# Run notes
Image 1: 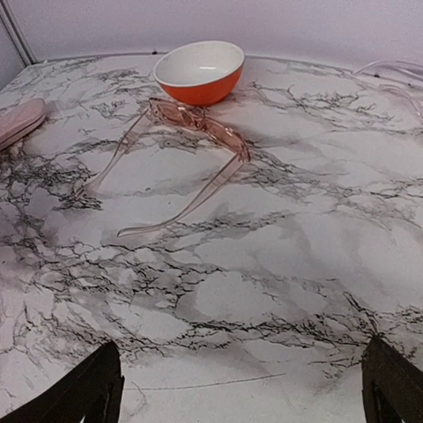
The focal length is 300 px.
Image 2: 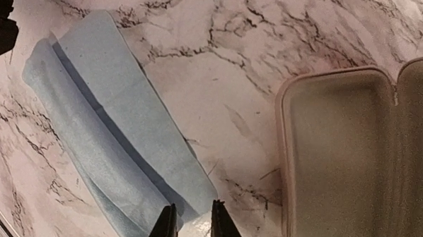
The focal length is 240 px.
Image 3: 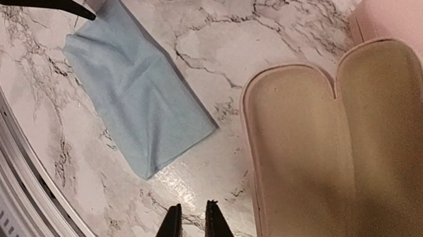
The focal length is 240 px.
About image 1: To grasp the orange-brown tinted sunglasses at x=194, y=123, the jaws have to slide left.
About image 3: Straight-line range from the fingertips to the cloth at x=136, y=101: 9.8cm.
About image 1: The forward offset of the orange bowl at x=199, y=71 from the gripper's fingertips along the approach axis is 37.3cm.
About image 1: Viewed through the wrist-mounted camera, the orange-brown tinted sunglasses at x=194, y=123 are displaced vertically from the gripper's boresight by 2.3cm up.
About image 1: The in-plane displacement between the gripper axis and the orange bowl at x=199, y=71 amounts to 5.3cm left and 8.8cm up.
